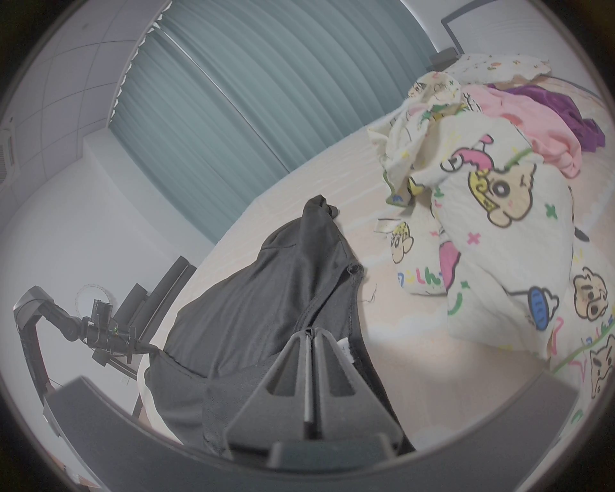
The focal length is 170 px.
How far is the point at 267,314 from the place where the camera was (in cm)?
19.6

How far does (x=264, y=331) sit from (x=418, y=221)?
19.4 centimetres

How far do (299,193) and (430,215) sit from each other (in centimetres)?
46.5

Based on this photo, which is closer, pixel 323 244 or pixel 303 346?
pixel 303 346

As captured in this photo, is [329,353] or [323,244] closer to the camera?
[329,353]

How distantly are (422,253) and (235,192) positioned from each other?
79.93 inches

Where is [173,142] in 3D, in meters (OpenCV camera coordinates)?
(-1.511, -1.175, 1.362)

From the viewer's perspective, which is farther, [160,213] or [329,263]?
[160,213]

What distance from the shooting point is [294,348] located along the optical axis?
7.1cm

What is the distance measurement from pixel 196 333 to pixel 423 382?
14.77 inches

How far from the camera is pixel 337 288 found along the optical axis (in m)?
0.160

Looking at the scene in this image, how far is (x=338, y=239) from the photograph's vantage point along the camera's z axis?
0.692 feet

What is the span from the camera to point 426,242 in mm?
101

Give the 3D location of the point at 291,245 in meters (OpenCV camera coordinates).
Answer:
(-0.027, -0.001, 0.279)

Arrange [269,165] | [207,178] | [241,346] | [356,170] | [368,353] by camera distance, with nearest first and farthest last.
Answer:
[368,353] → [241,346] → [356,170] → [269,165] → [207,178]

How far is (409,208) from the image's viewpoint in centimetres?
15.4

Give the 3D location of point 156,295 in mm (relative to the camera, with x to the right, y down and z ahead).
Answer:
(-1760, 570, 1482)

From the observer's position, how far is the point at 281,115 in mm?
1186

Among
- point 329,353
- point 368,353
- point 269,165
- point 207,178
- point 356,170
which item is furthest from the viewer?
point 207,178

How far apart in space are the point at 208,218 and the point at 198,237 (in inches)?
14.64

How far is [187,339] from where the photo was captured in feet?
0.939

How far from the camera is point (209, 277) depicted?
1.727 ft
